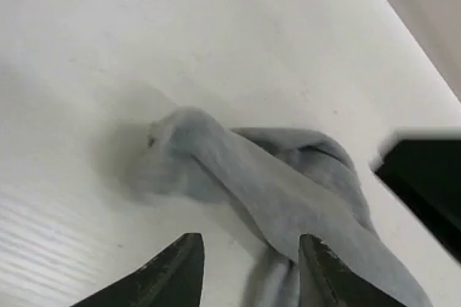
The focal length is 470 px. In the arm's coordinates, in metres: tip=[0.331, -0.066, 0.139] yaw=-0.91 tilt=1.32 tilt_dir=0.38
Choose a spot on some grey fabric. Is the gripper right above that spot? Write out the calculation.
Grey fabric: pixel (292, 180)
Where the gripper would land: (68, 280)
Gap right in the image ≈ 0.131 m
Gap up in the image ≈ 0.078 m
Image right, in the arm's axes = (cos(yaw), sin(yaw)) = (cos(-0.91), sin(-0.91)) = (0.614, -0.790)
Image up, in the arm's axes = (-sin(yaw), cos(yaw)) = (0.790, 0.614)
Move = gap right × image right + gap up × image up = 0.131 × (0.614, -0.790) + 0.078 × (0.790, 0.614) = (0.142, -0.056) m
Target = tip + move = (0.331, -0.066) + (0.142, -0.056) = (0.473, -0.122) m
Distance to move = √(0.142² + (-0.056)²) = 0.153 m
Lined up (within 0.02 m)? 0.153 ≥ 0.02, so no
